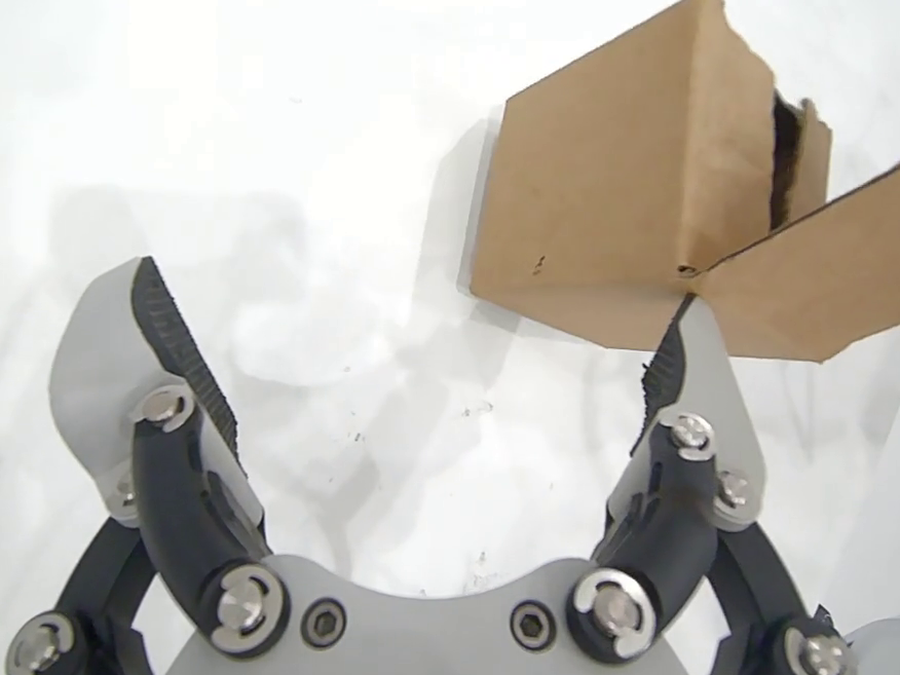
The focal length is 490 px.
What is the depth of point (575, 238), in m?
0.136
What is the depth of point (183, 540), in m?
0.065
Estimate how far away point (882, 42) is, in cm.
37.1
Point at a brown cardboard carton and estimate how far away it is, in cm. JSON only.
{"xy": [661, 154], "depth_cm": 12.2}
